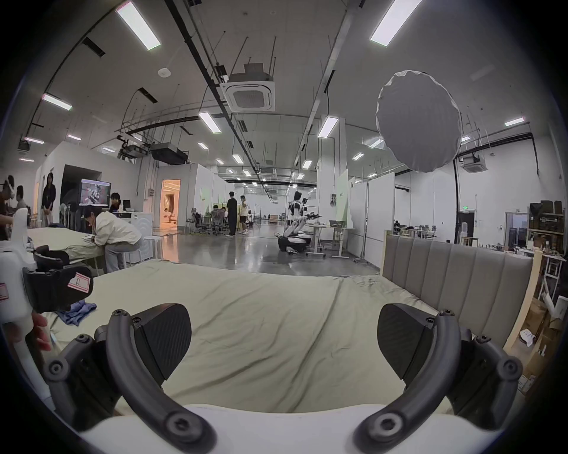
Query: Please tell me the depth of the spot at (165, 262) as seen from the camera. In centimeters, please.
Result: 115.6
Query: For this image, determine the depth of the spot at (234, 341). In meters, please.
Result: 0.462
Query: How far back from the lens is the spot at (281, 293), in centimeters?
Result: 89.7
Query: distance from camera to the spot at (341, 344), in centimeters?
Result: 47.1
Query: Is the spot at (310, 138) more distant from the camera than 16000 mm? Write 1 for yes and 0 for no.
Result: 0
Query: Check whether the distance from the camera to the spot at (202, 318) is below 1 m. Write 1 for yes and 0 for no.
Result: 1
